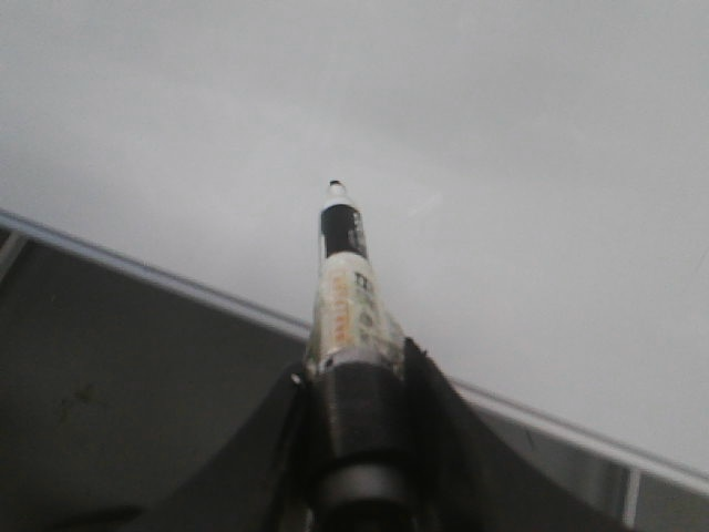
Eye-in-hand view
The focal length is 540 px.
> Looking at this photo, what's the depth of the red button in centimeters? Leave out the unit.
not in this picture
